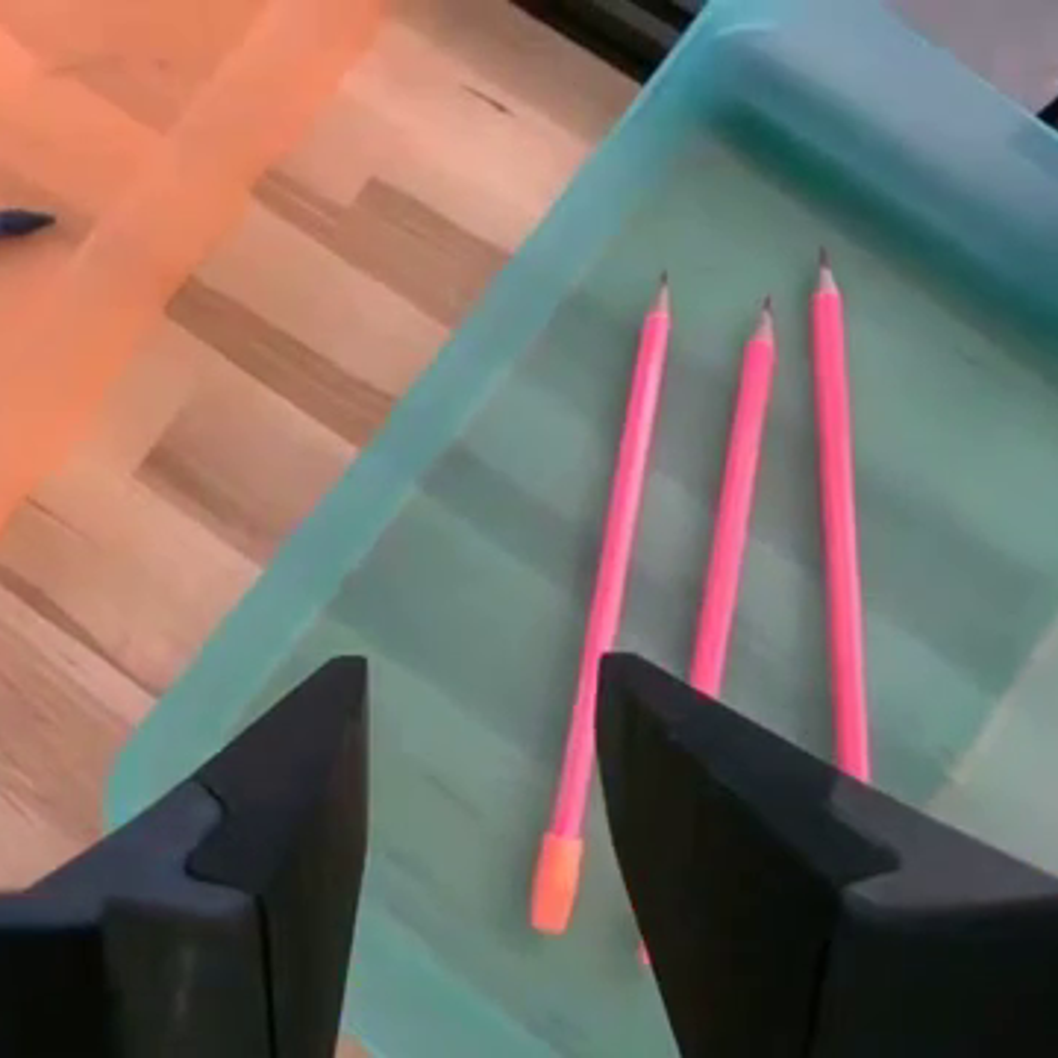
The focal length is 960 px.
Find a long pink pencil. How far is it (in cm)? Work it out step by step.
Position in the image: (556, 868)
Edges: (548, 929), (653, 303)
Size in the image = sqrt((653 - 548)**2 + (929 - 303)**2) = 635 px
Actual size ~ 17.8 cm
Distance from the camera = focal length * actual size / size in the image = 960 * 17.8 / 635 = 26.9 cm
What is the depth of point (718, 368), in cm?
27.9
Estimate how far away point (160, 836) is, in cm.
6.6
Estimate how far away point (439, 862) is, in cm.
26.2
